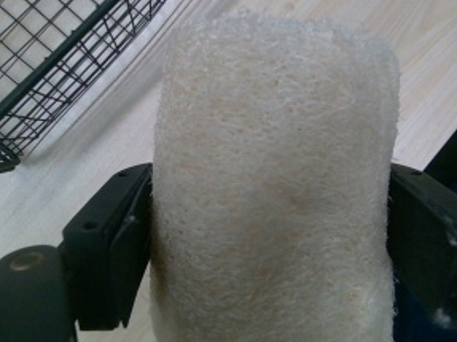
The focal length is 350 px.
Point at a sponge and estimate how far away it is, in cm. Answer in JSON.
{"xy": [276, 194], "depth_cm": 7.1}
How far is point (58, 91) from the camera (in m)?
0.19
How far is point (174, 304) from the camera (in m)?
0.08
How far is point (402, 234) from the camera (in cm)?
8.3
